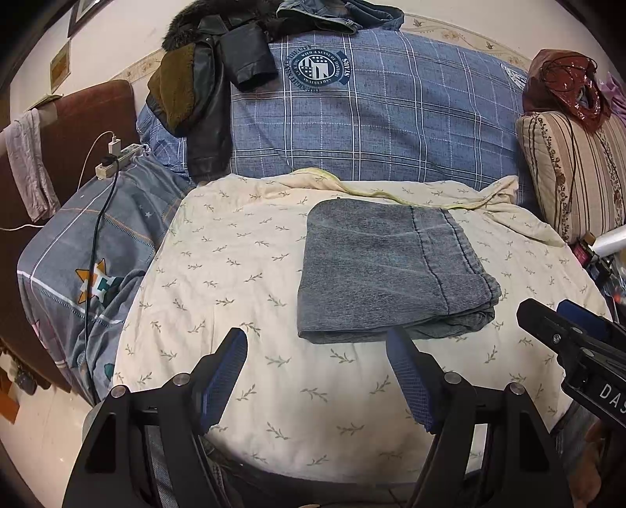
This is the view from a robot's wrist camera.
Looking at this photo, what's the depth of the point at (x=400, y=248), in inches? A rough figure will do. 11 inches
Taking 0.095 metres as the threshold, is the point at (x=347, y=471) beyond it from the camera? yes
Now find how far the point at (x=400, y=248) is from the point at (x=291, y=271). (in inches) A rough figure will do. 6 inches
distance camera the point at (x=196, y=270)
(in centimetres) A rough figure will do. 35 centimetres
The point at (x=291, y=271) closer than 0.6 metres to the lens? yes
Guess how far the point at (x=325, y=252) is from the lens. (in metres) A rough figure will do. 0.28 metres
